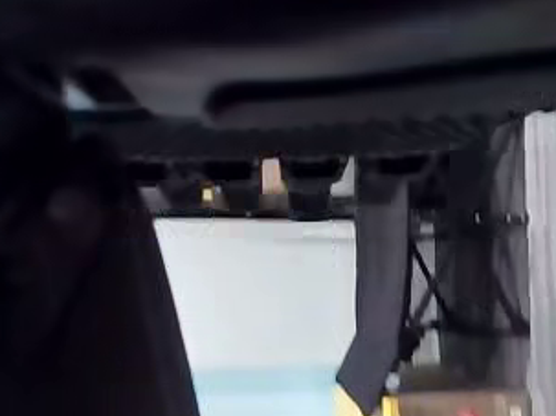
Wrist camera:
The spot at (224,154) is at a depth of 6.3 cm.
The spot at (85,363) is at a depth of 5.1 cm.
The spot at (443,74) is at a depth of 5.3 cm.
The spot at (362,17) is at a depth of 4.8 cm.
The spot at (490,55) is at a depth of 5.3 cm.
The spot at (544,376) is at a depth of 144.7 cm.
